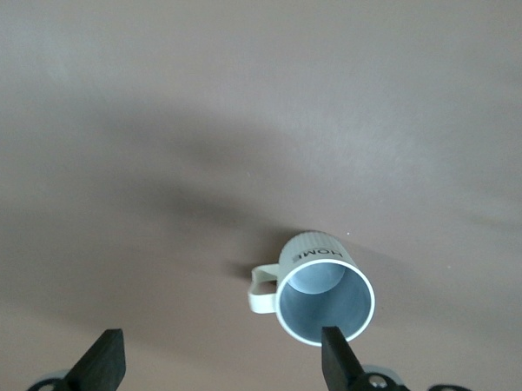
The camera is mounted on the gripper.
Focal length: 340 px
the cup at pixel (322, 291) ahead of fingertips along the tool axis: 20.7 centimeters
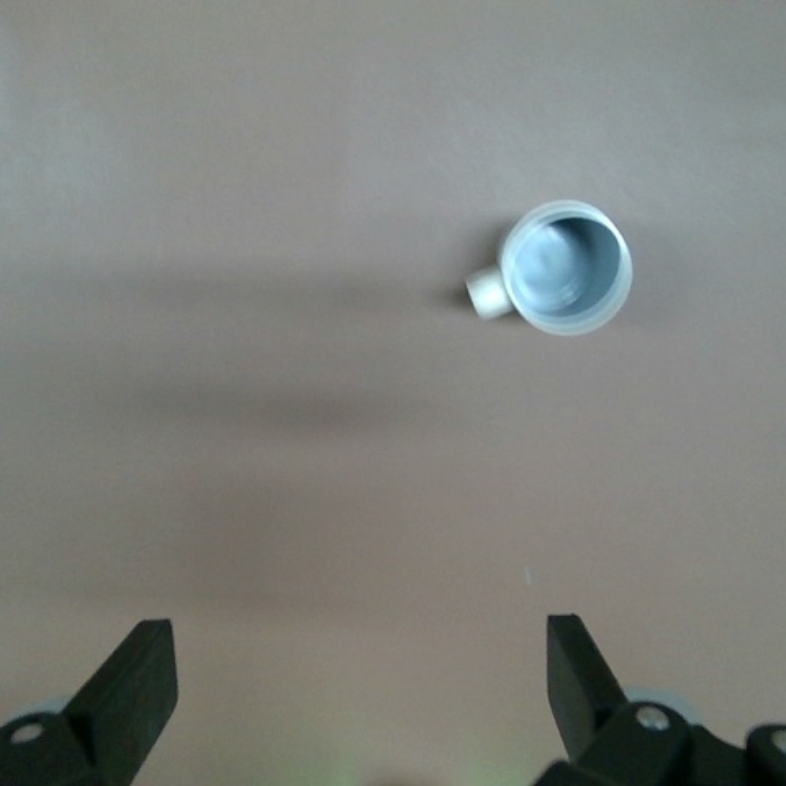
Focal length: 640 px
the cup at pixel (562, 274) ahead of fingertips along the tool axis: 36.4 centimeters
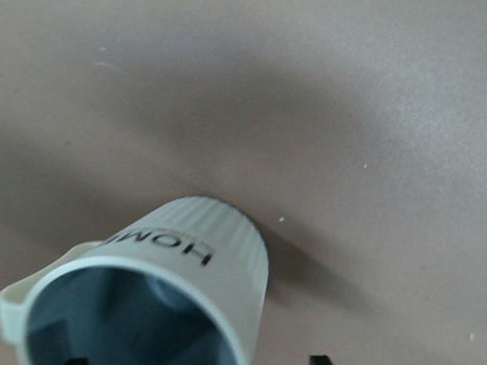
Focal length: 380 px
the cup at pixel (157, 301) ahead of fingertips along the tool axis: 4.9 centimeters
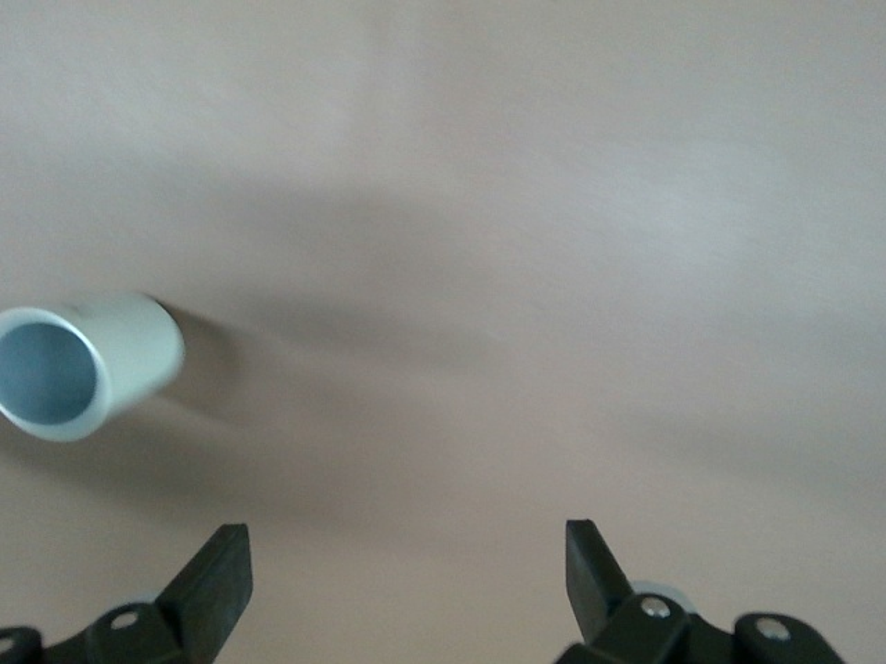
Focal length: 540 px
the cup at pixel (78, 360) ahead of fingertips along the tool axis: 21.0 centimeters
